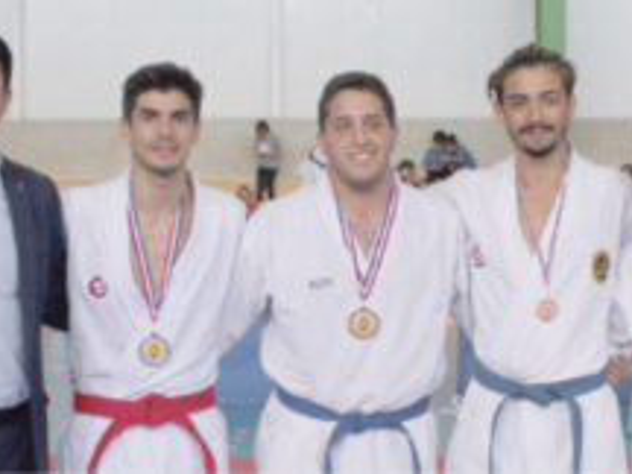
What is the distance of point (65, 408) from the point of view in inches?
299

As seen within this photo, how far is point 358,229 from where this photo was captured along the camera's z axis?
3.12 m

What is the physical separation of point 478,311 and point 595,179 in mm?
583

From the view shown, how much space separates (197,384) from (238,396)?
4751 millimetres

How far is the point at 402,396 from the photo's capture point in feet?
9.89

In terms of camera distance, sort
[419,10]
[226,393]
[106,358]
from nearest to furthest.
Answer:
[106,358] → [226,393] → [419,10]

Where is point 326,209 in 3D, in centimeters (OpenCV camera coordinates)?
(3, -9, 311)

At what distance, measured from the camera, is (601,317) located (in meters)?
3.13

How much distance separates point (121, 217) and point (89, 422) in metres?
0.62

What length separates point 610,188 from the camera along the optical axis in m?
3.26

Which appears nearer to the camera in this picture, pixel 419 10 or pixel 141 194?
pixel 141 194

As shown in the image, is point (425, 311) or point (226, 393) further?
point (226, 393)

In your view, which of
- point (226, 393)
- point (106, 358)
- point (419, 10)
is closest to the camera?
point (106, 358)

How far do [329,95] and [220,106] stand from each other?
13157 mm

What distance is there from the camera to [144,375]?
3.02 m

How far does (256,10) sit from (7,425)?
13285mm

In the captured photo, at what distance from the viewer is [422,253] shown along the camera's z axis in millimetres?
3072

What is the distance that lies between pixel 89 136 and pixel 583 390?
45.2 ft

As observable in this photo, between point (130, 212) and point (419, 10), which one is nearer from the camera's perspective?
point (130, 212)

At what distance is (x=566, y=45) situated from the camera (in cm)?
1527

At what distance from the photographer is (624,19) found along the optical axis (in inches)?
614

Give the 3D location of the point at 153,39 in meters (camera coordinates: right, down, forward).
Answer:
(-2.49, -3.05, 15.77)

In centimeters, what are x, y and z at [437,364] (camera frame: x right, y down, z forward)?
(37, 39, 309)
